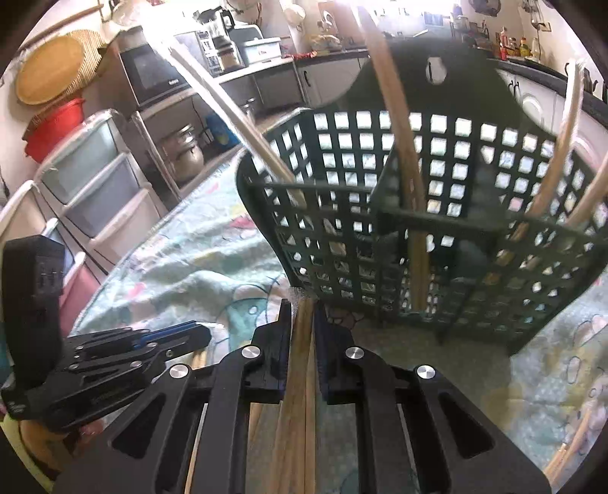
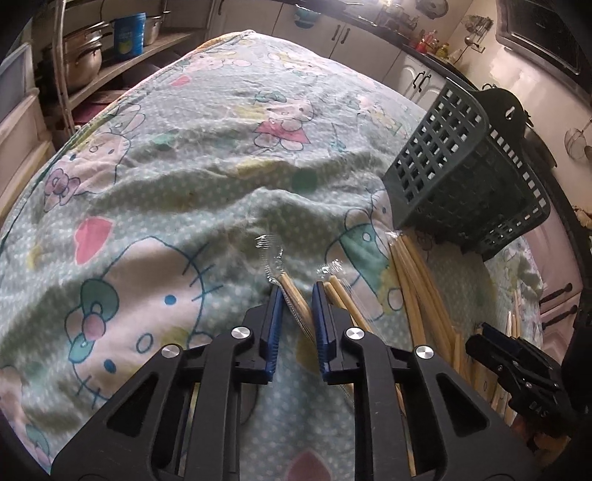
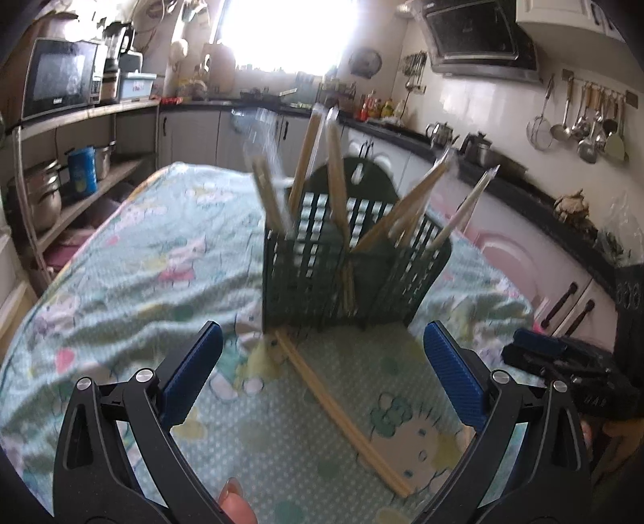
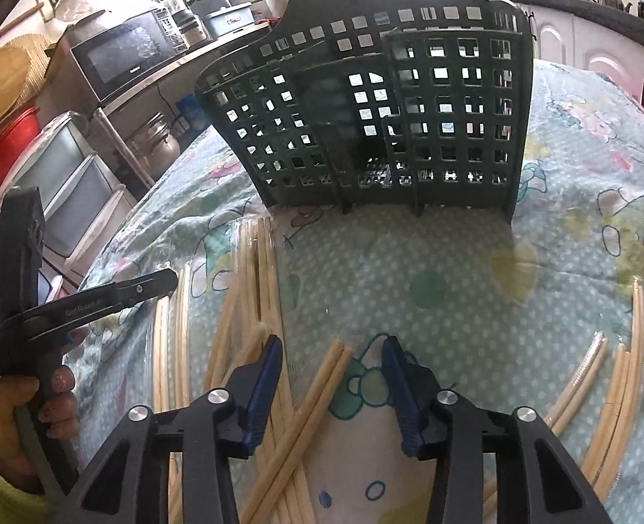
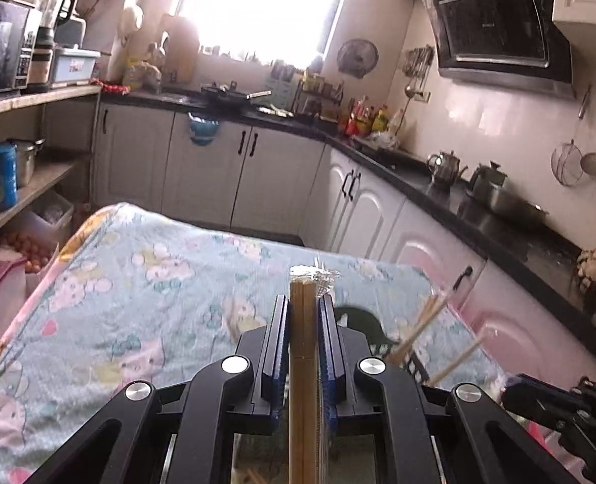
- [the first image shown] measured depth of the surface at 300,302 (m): 0.170
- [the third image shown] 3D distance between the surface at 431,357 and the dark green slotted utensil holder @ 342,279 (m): 0.127
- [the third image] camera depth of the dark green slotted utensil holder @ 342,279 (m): 0.219
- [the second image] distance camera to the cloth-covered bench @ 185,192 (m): 0.129
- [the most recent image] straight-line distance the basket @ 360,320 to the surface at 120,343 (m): 0.290
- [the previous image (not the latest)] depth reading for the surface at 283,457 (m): 0.098
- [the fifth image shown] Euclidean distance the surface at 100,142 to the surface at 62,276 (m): 1.324
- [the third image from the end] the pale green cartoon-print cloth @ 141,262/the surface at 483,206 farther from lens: surface at 483,206
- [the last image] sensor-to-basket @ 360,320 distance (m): 0.279
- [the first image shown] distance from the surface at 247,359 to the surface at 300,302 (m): 0.097
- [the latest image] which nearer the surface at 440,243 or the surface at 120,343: surface at 120,343
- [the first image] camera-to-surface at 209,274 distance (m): 0.216
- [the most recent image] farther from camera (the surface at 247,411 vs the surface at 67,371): surface at 67,371
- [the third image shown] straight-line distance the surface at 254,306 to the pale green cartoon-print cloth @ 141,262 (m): 0.171
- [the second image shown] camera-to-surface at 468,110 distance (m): 0.107
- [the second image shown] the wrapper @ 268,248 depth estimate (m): 0.129
